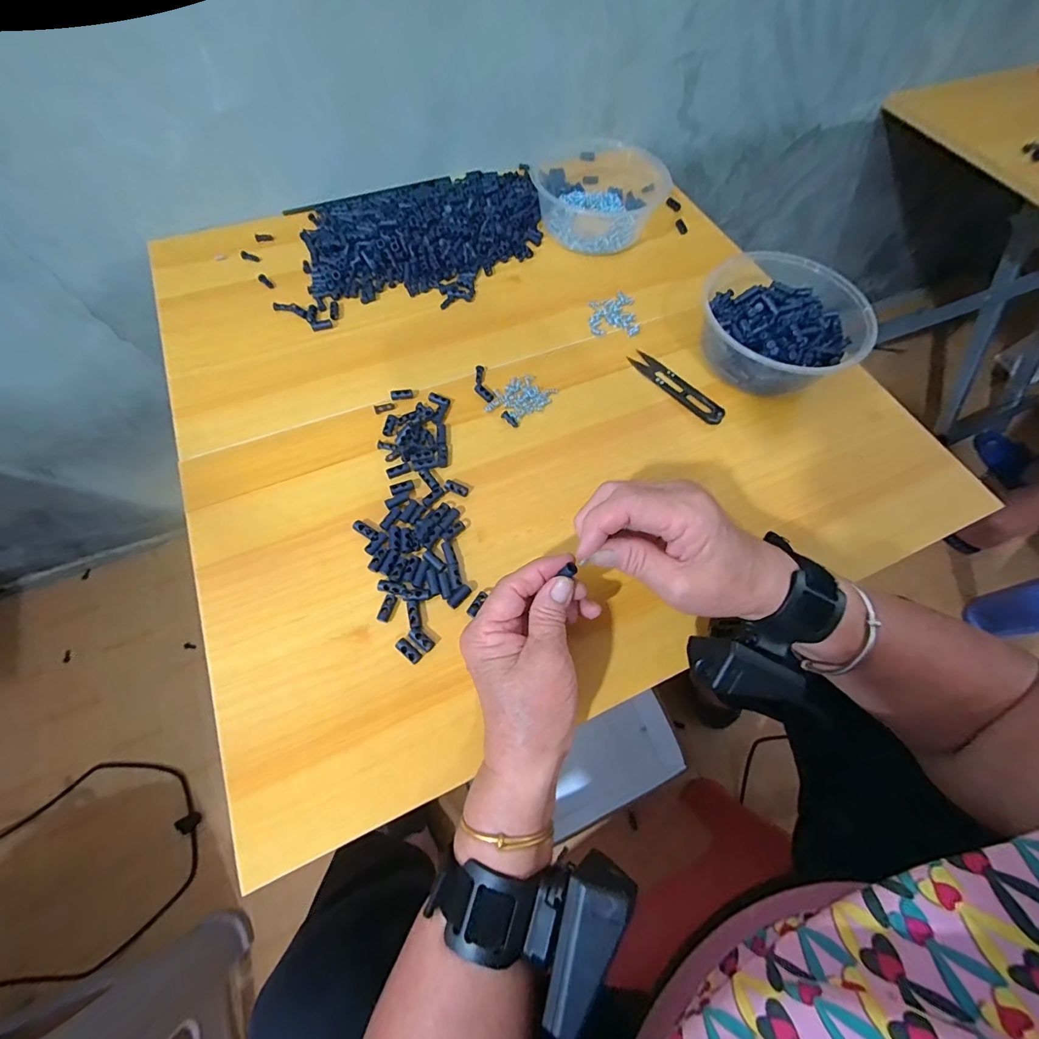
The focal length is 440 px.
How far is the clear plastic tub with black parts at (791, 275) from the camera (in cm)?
39.4
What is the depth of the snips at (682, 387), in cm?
39.7
